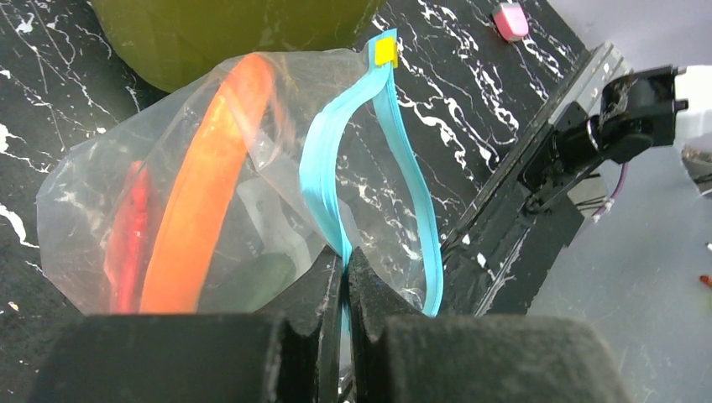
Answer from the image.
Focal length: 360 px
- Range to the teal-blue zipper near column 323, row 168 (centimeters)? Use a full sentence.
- In camera coordinates, the teal-blue zipper near column 323, row 168 has a depth of 8.2cm.
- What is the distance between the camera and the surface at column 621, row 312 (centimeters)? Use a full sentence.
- The depth at the surface at column 621, row 312 is 49.2cm.
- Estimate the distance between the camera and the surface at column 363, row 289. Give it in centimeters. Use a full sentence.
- Looking through the camera, the surface at column 363, row 289 is about 9.3cm away.
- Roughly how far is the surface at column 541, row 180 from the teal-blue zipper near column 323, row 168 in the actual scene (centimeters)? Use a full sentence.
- Measured point to point, the surface at column 541, row 180 and the teal-blue zipper near column 323, row 168 are 48.2cm apart.
